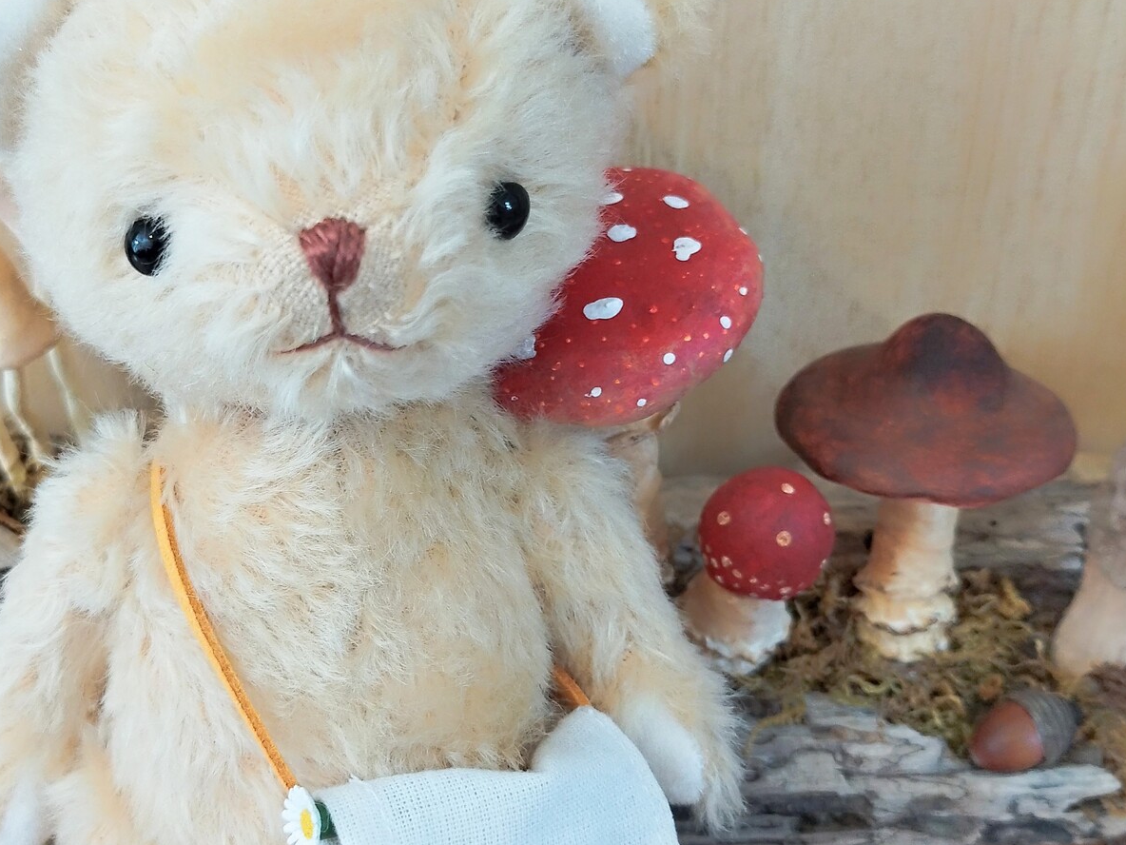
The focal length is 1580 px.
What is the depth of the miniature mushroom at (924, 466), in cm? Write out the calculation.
Endpoints: (829, 353), (944, 648)
Actual size ≈ 6.6 cm
Size in pixels = sqrt((944 - 829)^2 + (648 - 353)^2) = 317 px
Distance from the camera = focal length * actual size / size in pixels = 1580 * 6.6 / 317 = 32.9 cm
